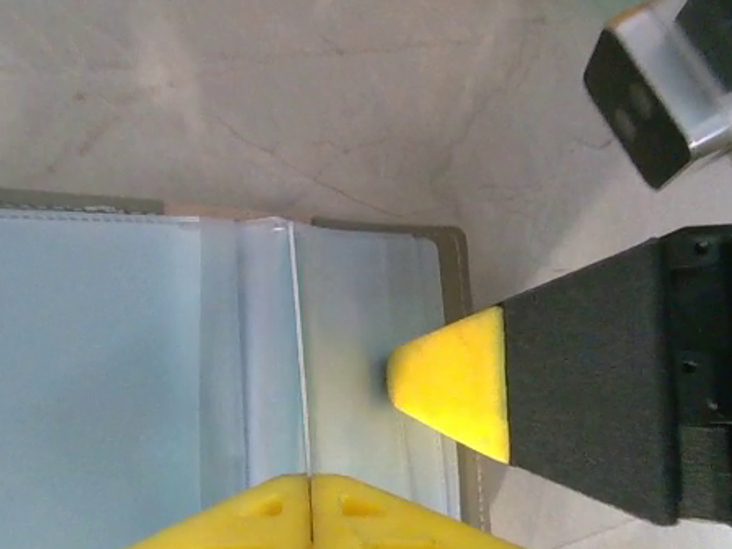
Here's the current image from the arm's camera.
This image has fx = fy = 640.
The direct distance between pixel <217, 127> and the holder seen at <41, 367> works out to 7.1cm.
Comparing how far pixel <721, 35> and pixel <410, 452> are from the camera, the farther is pixel <410, 452>.
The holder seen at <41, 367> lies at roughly 13.0cm from the camera.
